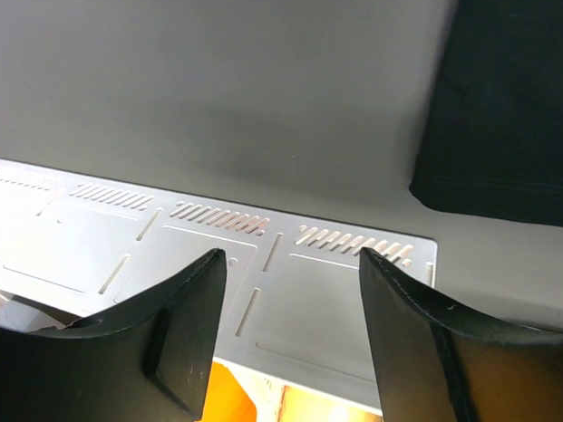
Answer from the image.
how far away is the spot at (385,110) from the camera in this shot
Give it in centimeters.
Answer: around 13.9 centimeters
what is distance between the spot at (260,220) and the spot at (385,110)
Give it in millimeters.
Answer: around 98 millimeters
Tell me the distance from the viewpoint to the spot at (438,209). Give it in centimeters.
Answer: around 15.6 centimeters
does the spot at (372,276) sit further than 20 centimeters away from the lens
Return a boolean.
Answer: false
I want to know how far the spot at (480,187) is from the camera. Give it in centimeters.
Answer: around 14.3 centimeters
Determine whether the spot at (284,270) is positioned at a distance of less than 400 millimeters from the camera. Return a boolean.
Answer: true
